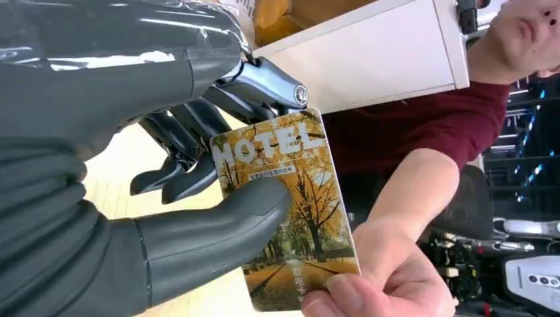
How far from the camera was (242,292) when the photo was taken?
35.9 centimetres

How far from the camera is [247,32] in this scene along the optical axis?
41.0 cm

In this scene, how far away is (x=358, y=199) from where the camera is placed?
31.10 inches

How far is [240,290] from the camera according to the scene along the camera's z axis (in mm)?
356

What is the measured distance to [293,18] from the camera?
1.297ft

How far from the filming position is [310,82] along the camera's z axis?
0.424 m

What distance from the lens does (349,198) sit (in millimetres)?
805

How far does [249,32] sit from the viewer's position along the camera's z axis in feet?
1.356
